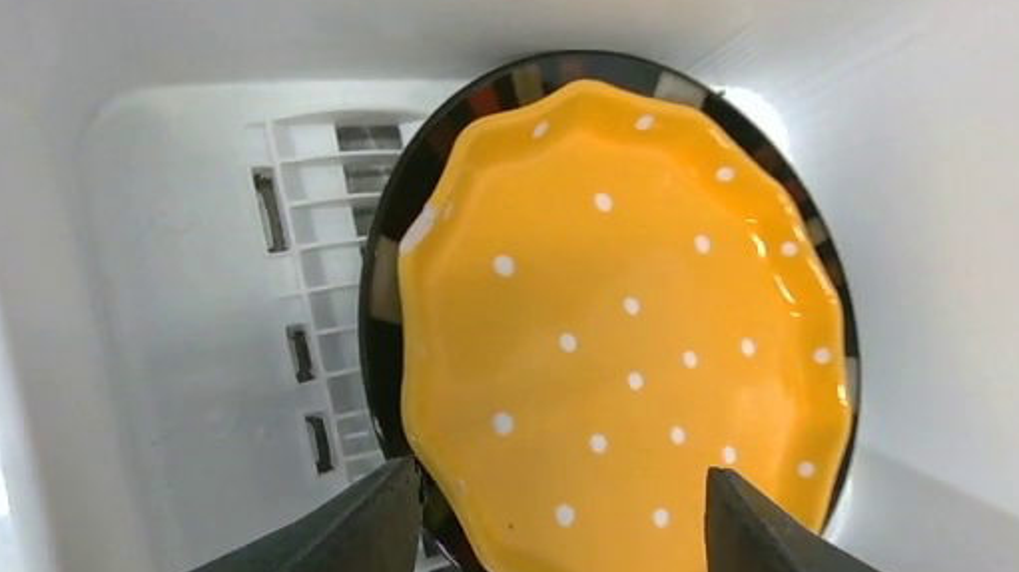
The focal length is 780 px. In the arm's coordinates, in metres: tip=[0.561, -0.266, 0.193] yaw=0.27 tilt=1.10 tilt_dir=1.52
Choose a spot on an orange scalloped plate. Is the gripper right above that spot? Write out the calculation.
Orange scalloped plate: at (629, 355)
Spot straight below the gripper: (404, 483)
Gap right in the picture ~ 0.081 m
Gap up in the picture ~ 0.047 m
Picture right, in the arm's axes = (cos(yaw), sin(yaw)) = (cos(0.27), sin(0.27)) = (0.964, 0.267)
Picture up, in the arm's axes = (-sin(yaw), cos(yaw)) = (-0.267, 0.964)
Move = gap right * picture right + gap up * picture up = 0.081 * (0.964, 0.267) + 0.047 * (-0.267, 0.964) = (0.066, 0.067) m
Goal = tip + move = (0.561, -0.266) + (0.066, 0.067) = (0.627, -0.199) m
Distance to move = sqrt(0.066**2 + 0.067**2) = 0.094 m
Lined up (within 0.02 m)? 0.094 >= 0.02, so no
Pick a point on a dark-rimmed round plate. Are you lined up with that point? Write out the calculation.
Dark-rimmed round plate: at (379, 315)
Spot straight below the gripper: (404, 483)
Gap right in the picture ~ -0.009 m
Gap up in the picture ~ 0.051 m
Picture right, in the arm's axes = (cos(yaw), sin(yaw)) = (cos(0.27), sin(0.27)) = (0.964, 0.267)
Picture up, in the arm's axes = (-sin(yaw), cos(yaw)) = (-0.267, 0.964)
Move = gap right * picture right + gap up * picture up = -0.009 * (0.964, 0.267) + 0.051 * (-0.267, 0.964) = (-0.022, 0.047) m
Goal = tip + move = (0.561, -0.266) + (-0.022, 0.047) = (0.539, -0.219) m
Distance to move = sqrt((-0.022)**2 + 0.047**2) = 0.052 m
Lined up (within 0.02 m)? 0.052 >= 0.02, so no
